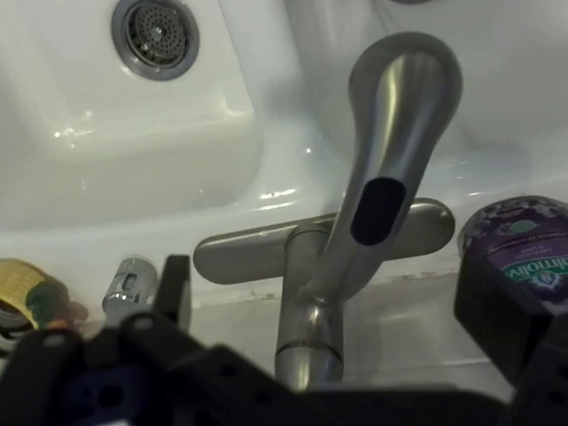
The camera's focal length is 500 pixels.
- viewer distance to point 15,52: 649 millimeters
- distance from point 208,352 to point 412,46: 189 millimeters
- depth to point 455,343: 433 millimeters
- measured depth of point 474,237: 446 millimeters
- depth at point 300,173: 489 millimeters
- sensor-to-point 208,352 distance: 97 millimeters
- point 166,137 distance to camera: 673 millimeters
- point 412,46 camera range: 237 millimeters
